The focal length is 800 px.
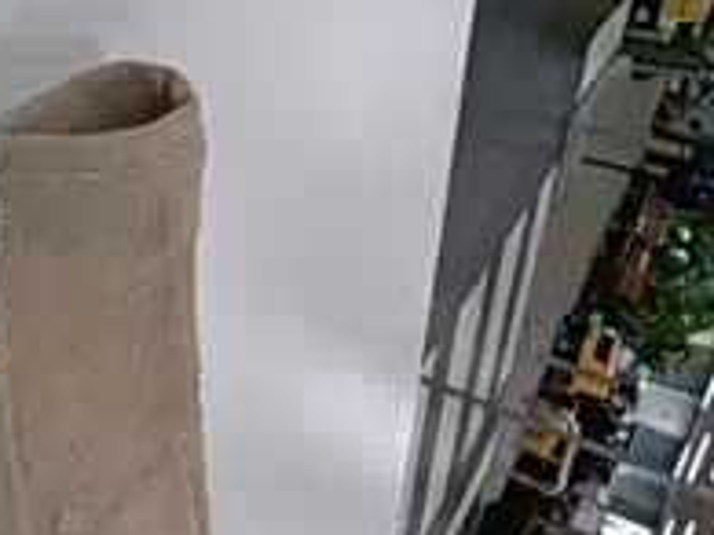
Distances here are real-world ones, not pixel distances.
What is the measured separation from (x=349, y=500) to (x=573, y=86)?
6.243 meters

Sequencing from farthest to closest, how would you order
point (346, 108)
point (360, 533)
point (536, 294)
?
point (536, 294) > point (360, 533) > point (346, 108)

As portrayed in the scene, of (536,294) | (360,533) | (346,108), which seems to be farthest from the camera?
(536,294)

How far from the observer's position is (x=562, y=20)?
5.376m

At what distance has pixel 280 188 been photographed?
454 millimetres

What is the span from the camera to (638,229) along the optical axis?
12.237 meters

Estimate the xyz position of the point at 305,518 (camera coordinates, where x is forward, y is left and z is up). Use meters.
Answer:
(0.689, 0.046, -0.214)

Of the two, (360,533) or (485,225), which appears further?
(485,225)

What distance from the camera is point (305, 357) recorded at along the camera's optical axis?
573 mm

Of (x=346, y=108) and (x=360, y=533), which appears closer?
(x=346, y=108)

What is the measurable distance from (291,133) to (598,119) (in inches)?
313.71

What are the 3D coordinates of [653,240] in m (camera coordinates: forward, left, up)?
(12.175, -4.287, 0.424)

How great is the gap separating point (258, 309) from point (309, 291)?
6.6 centimetres

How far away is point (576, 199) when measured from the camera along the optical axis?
843.7 cm

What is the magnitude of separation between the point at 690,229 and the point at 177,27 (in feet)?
41.270

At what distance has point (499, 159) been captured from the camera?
4.894 m

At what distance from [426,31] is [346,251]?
0.555ft

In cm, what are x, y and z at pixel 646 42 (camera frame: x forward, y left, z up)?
(859.1, -300.4, 237.6)

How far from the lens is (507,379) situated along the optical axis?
25.288ft

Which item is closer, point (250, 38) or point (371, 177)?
point (250, 38)

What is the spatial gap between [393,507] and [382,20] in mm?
624

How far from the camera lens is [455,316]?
507.5 cm

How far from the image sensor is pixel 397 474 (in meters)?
0.926
